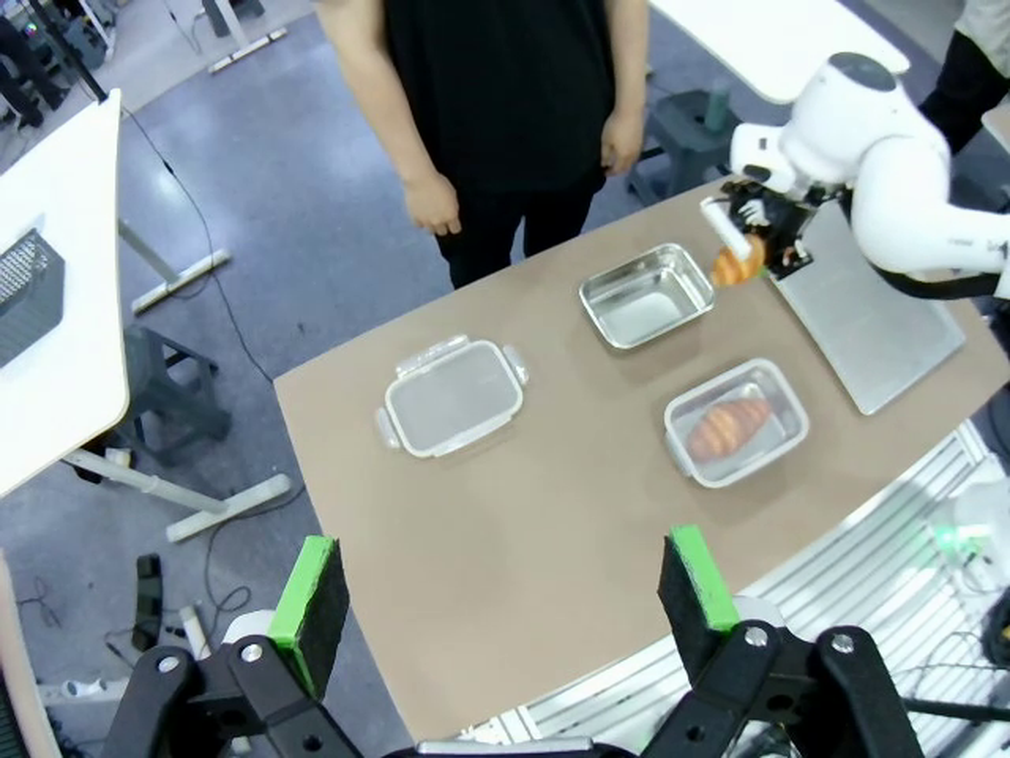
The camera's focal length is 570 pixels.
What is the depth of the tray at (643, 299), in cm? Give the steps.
Physical size ≈ 18.6 cm
Opposite edges: (594, 322), (700, 269)
Size in pixels = √((700 - 594)² + (322 - 269)²) = 119 px
Distance from the camera = focal length × physical size / size in pixels = 570 × 18.6 / 119 = 89.1 cm
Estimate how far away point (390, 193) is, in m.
2.130
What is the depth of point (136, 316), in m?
2.047
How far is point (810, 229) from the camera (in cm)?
89.8
